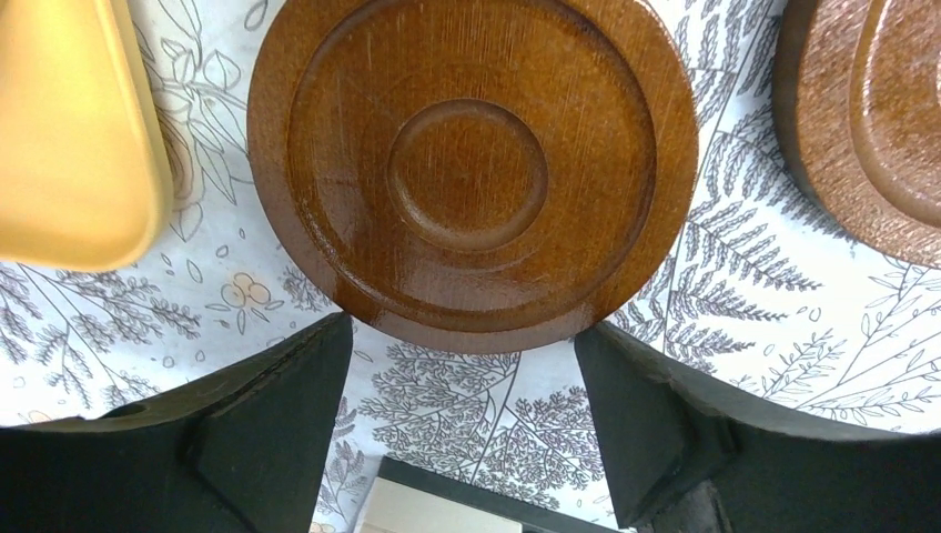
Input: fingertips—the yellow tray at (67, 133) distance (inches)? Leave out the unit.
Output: 4.9
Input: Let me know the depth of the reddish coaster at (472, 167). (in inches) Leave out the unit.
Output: 4.5
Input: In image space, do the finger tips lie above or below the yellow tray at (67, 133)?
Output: below
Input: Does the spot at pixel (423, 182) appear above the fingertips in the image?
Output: yes
